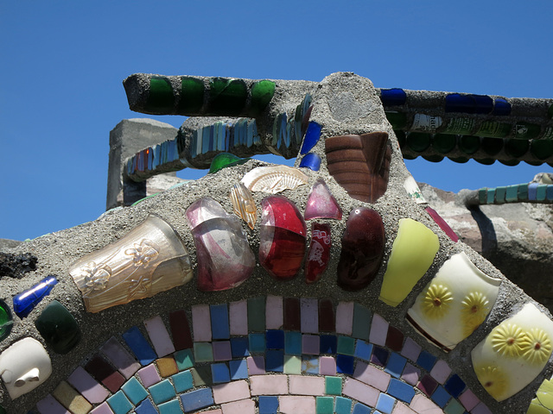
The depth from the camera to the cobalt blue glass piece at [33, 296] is 1.15 m.
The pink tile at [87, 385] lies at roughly 1.20 m from the camera.
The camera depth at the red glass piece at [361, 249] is 1.31 m.
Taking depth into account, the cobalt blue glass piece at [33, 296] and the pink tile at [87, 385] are 0.13 m apart.
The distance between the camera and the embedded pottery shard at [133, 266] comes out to 1.20 m.
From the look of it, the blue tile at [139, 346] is 1.23 m from the camera.
